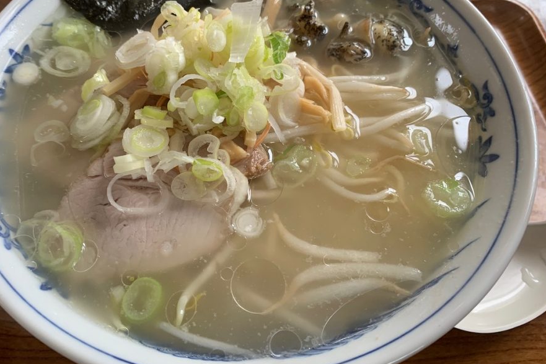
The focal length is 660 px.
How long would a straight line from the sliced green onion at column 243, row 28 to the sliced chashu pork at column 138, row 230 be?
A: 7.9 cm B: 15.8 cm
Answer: A
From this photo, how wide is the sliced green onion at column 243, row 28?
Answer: 0.9 cm
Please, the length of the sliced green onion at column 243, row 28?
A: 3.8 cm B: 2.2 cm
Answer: B
